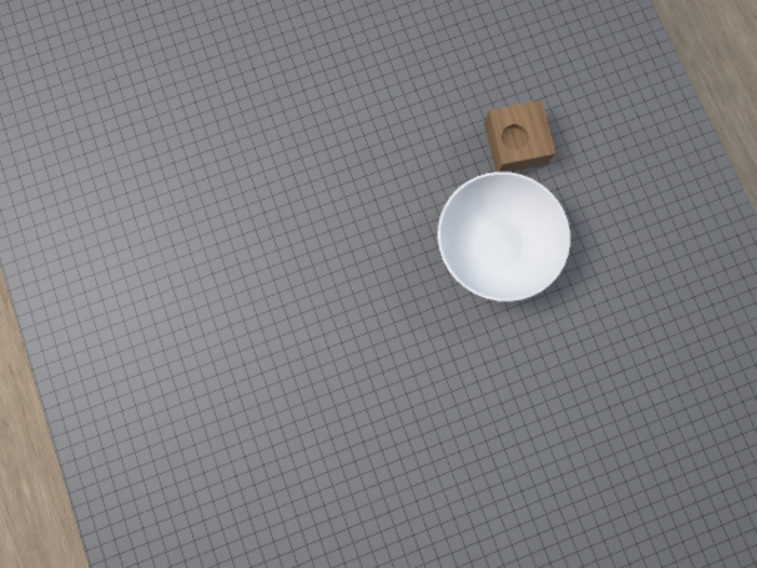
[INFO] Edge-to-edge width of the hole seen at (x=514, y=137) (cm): 3
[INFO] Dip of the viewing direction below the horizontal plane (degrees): 80
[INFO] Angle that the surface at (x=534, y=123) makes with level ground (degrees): 1
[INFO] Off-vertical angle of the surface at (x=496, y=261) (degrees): 90
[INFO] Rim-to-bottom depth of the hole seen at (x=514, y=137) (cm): 1
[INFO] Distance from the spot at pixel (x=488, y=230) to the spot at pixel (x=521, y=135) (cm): 13
